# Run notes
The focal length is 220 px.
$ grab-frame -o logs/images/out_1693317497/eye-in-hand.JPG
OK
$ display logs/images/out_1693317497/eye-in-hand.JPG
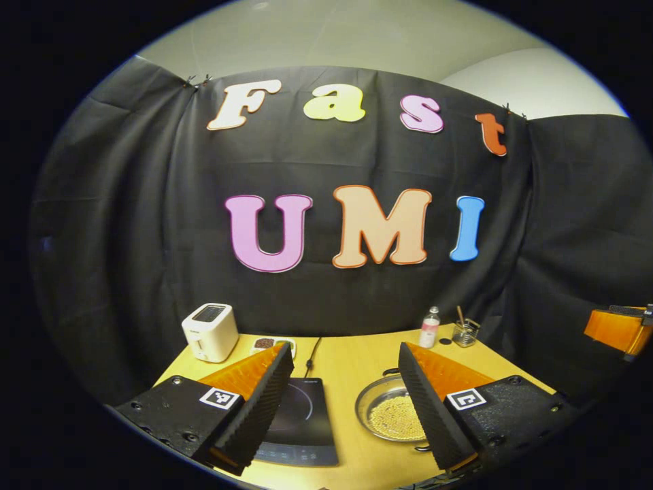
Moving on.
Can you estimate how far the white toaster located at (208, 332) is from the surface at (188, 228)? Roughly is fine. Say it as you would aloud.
Forty-two centimetres.
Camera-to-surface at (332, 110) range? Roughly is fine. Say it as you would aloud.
Sixty-seven centimetres.
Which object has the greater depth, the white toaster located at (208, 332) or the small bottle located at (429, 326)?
The small bottle.
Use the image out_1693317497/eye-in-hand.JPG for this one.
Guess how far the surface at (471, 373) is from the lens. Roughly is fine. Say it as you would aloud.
Eight centimetres.
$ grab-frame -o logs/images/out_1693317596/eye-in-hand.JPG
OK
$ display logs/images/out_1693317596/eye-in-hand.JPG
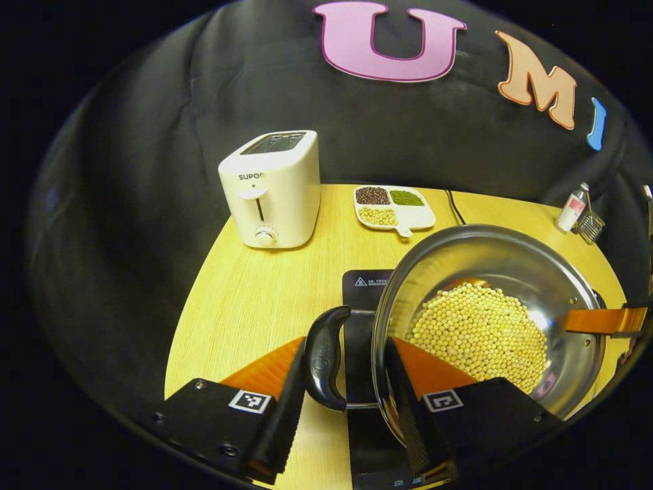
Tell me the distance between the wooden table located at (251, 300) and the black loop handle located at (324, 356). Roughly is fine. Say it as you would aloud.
Nineteen centimetres.
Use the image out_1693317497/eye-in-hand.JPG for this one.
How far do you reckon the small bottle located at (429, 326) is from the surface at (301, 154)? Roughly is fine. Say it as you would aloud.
Seventy-nine centimetres.
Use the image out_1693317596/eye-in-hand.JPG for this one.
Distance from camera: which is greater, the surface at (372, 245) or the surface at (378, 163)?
The surface at (378, 163).
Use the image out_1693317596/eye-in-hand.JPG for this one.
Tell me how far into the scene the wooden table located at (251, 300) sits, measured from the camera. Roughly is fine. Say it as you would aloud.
Twenty-seven centimetres.
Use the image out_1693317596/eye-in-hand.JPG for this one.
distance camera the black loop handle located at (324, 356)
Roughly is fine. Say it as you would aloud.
Eleven centimetres.
